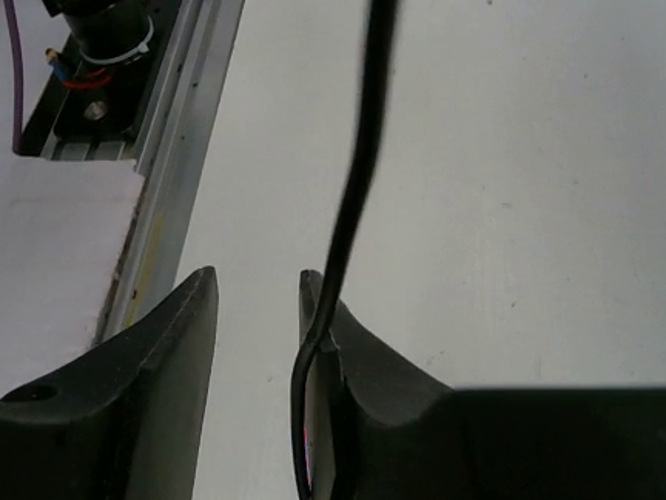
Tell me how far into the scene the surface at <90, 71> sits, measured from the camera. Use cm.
Maybe 48.3 cm.

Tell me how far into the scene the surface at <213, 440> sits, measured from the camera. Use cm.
Maybe 31.8 cm.

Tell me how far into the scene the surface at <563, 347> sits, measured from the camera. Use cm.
Maybe 32.5 cm.

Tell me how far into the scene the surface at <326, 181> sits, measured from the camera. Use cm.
Maybe 40.3 cm.

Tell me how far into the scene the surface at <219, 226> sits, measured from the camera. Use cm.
Maybe 39.4 cm.

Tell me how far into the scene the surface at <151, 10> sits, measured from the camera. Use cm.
Maybe 52.7 cm.

